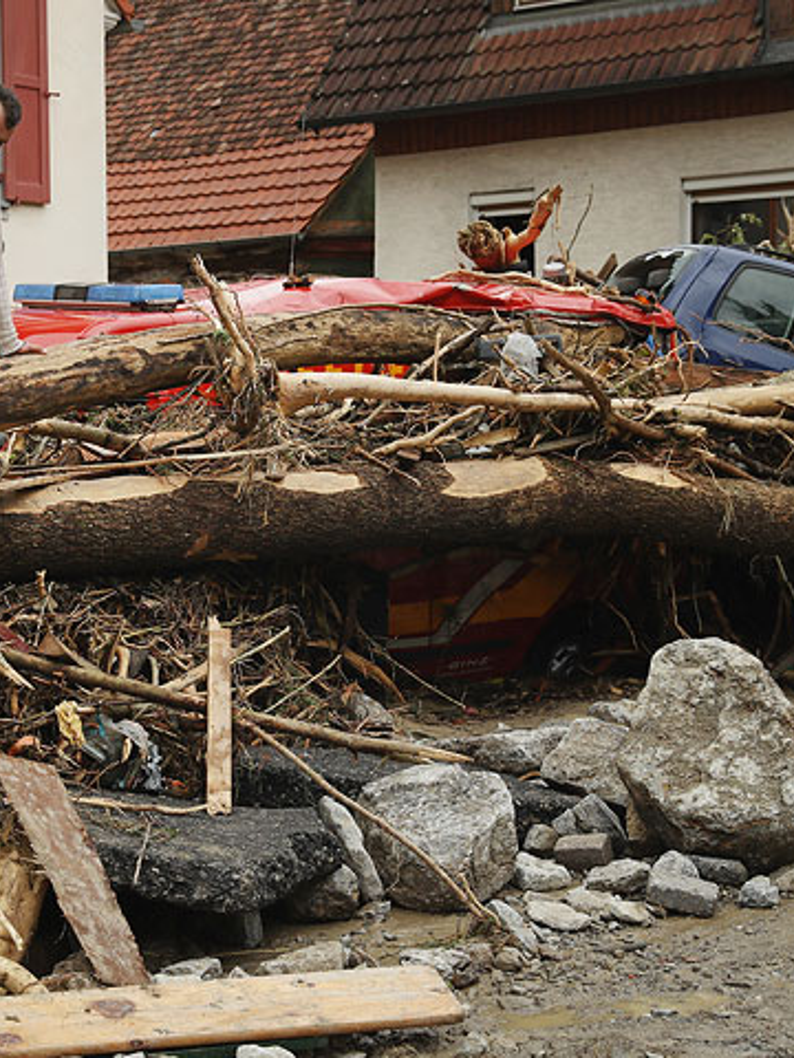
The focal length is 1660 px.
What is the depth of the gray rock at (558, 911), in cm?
460.2
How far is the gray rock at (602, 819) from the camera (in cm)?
524.6
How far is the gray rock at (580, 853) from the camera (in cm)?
503.5
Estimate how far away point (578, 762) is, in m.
5.586
